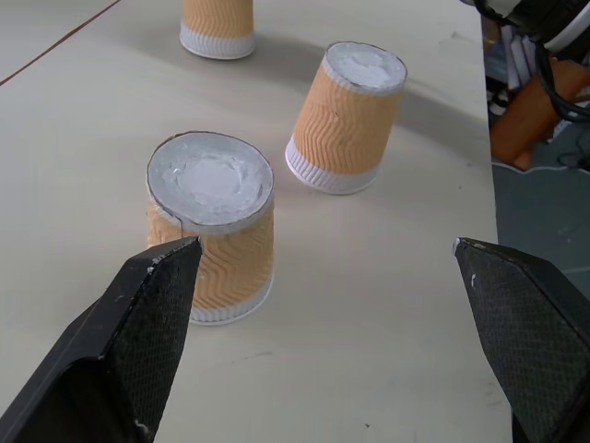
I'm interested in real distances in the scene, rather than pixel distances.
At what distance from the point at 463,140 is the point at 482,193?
6.5 cm

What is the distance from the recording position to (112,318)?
2.42 inches

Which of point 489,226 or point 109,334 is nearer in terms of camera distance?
point 109,334

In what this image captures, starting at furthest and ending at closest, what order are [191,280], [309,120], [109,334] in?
1. [309,120]
2. [191,280]
3. [109,334]

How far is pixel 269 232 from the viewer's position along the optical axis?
173 millimetres

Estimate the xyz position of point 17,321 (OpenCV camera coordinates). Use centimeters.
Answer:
(-14.2, 5.1, 18.4)

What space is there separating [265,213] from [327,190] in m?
0.118

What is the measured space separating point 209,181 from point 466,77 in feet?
1.243

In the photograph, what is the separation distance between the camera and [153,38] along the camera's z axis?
1.120 feet

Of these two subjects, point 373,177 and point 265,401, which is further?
point 373,177

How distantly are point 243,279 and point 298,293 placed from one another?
51 millimetres

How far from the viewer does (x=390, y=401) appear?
19.5 centimetres

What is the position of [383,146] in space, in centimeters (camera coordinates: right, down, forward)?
(6.0, -5.3, 25.2)

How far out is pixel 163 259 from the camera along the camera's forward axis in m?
0.077

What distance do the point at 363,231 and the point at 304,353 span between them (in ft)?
0.317

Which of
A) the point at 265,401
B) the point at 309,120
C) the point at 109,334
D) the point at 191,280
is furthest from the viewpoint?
the point at 309,120

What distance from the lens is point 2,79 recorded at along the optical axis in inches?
10.87

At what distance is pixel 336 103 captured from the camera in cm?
22.0

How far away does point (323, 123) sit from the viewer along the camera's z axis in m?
0.232

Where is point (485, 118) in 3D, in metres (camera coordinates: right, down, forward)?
(0.196, -0.108, 0.373)

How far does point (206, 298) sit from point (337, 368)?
8.2 centimetres

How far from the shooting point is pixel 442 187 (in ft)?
0.977

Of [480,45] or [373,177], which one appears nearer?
[373,177]
